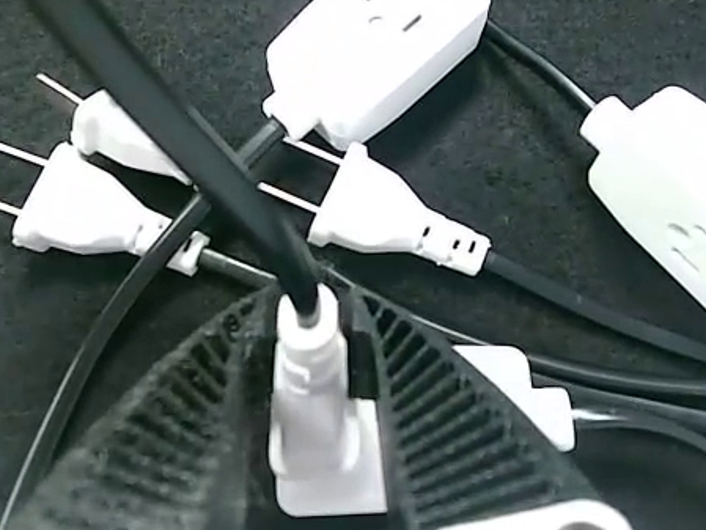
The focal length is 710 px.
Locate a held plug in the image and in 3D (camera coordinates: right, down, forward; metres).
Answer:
(319,422), at (-0.005, 0.025, 0.118)

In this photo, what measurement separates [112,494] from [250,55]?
120 mm

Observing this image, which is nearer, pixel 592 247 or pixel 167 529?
pixel 167 529

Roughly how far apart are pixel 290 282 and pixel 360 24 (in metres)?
0.083

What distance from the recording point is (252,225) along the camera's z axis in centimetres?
8.8

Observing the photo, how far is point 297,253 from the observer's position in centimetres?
9.7

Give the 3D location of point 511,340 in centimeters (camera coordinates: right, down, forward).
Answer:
(3.5, 1.6, 15.6)

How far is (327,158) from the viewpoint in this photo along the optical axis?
16.4 cm

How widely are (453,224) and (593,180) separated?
3.4 centimetres

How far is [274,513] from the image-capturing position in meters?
0.143

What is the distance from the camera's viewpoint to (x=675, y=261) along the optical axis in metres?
0.152

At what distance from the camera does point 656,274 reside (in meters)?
0.160

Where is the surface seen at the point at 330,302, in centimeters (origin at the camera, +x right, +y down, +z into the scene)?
(-0.3, 0.6, 11.2)

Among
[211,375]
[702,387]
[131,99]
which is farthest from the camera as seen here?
[702,387]

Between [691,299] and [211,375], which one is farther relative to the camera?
[691,299]

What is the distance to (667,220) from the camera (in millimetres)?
147

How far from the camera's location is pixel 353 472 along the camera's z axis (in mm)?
124
